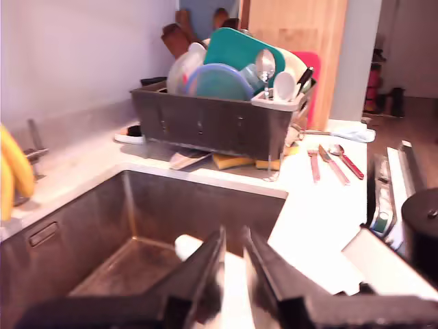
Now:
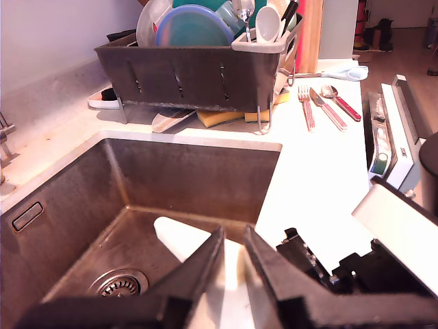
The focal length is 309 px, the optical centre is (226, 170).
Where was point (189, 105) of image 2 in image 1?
[207, 148]
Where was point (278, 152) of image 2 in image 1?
[283, 199]
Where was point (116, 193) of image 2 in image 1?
[126, 223]
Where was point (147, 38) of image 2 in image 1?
[176, 87]
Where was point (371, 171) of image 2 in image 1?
[371, 228]
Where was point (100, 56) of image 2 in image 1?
[133, 98]
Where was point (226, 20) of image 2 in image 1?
[248, 79]
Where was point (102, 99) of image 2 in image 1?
[128, 134]
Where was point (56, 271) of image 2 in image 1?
[59, 291]
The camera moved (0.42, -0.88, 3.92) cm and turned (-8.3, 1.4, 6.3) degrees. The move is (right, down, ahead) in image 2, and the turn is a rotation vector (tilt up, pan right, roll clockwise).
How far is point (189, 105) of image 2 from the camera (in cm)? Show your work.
Same point in image 1: (207, 148)
Lens distortion: small
Corrected for the turn = (207, 148) rotated by (8.3, -1.4, -6.3) degrees = (194, 105)
Disparity in x = 194 − 189 = 5 px, too small to triangulate
Estimated depth ≈ 59.3 cm
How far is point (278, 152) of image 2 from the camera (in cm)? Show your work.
Same point in image 1: (283, 199)
Lens distortion: small
Corrected for the turn = (283, 199) rotated by (8.3, -1.4, -6.3) degrees = (276, 148)
Disparity in y = 148 − 152 = -4 px, too small to triangulate
Estimated depth ≈ 56.5 cm
